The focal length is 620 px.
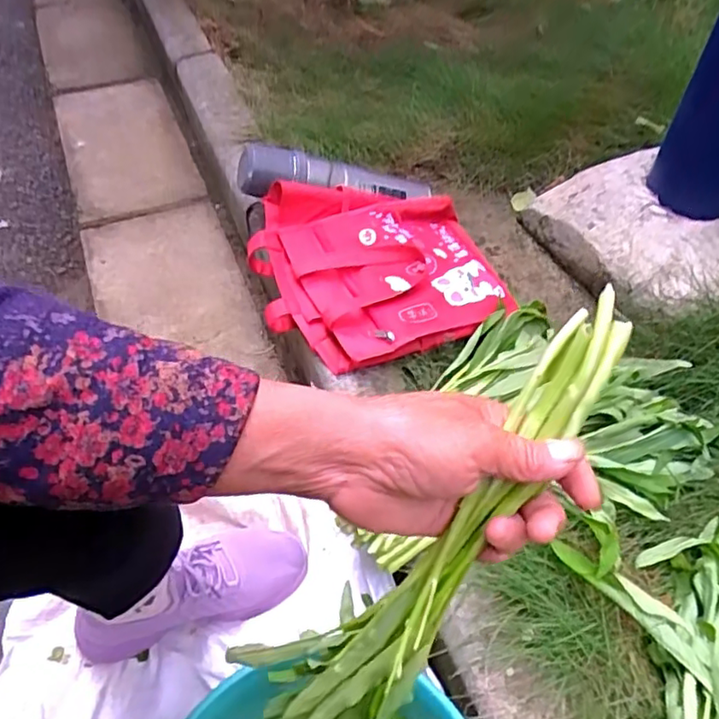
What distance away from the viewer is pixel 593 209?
88.3 centimetres

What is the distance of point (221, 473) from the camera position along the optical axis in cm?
27.2

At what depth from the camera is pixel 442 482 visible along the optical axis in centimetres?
27.1

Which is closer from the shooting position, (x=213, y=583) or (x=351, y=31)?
(x=213, y=583)

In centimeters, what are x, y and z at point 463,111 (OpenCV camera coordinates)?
(16.8, -40.1, 100.2)

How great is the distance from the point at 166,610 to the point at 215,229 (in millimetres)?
670

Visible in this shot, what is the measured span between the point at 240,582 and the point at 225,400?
0.457 m

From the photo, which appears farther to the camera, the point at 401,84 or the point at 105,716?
the point at 401,84

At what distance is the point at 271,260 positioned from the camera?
0.809 metres

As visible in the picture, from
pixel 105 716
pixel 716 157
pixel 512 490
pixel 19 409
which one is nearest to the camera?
pixel 19 409

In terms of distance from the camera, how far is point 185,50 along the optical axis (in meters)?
1.206

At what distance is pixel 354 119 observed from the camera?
3.577ft

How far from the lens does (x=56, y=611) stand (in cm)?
66.7

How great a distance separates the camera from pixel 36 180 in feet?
4.117

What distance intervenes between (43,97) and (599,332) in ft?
5.365

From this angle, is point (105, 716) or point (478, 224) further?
point (478, 224)

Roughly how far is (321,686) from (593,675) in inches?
10.36

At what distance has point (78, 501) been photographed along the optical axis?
0.268 m

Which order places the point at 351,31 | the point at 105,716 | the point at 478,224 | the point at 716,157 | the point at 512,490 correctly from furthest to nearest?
the point at 351,31
the point at 478,224
the point at 716,157
the point at 105,716
the point at 512,490

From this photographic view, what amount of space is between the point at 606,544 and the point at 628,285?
0.397 m

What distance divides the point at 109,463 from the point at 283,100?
1.078 m

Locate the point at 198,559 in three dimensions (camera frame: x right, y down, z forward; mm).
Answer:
(-167, 208, 643)

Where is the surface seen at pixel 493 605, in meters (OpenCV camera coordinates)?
(0.119, 0.217, 0.547)
